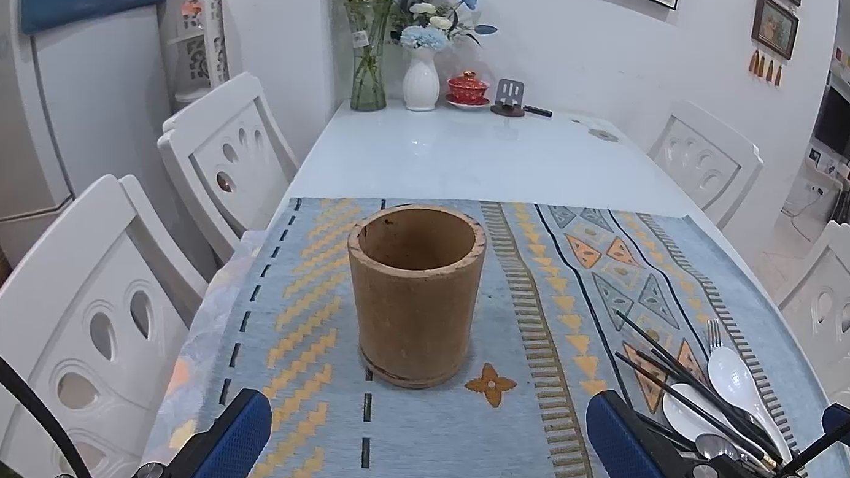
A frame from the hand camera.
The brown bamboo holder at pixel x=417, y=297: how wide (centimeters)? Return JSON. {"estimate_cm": 8.7}
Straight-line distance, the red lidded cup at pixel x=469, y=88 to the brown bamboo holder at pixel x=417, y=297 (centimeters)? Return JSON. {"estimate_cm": 81.1}
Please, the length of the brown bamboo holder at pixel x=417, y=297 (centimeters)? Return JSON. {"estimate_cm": 14.7}
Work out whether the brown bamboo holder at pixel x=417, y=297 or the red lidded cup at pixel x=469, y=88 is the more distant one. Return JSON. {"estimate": "red lidded cup"}
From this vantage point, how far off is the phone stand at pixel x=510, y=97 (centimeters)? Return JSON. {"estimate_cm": 88.6}
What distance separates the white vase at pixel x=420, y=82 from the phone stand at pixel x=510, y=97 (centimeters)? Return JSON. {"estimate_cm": 24.1}
